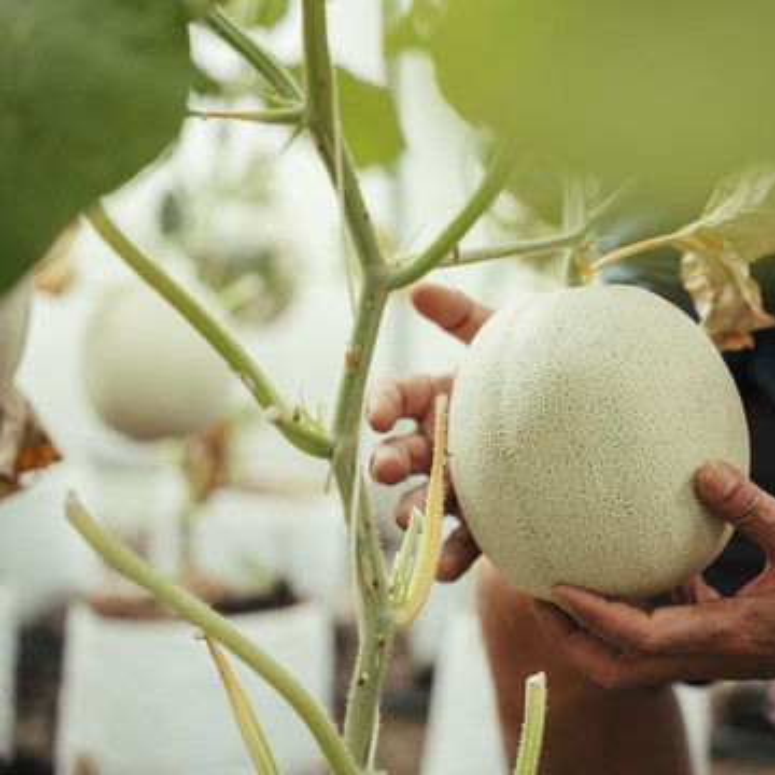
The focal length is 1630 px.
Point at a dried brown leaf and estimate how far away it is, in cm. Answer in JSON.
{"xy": [737, 246], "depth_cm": 71.1}
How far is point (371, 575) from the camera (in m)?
0.666
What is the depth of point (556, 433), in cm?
68.4
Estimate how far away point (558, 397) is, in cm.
68.5
